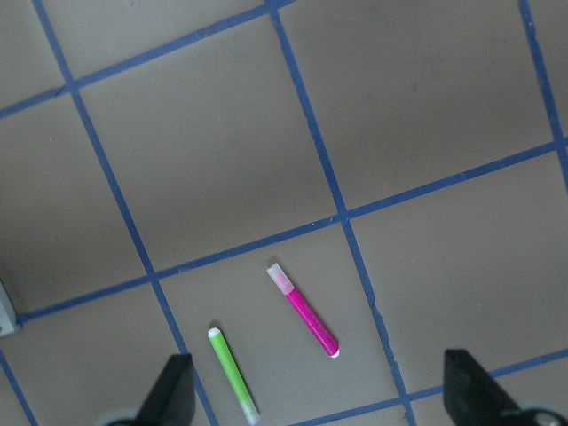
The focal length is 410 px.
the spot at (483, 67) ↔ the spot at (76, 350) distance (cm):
58.2
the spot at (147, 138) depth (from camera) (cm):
46.9
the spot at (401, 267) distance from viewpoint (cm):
47.3
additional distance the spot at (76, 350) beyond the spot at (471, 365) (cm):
39.6
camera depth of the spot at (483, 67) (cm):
42.7
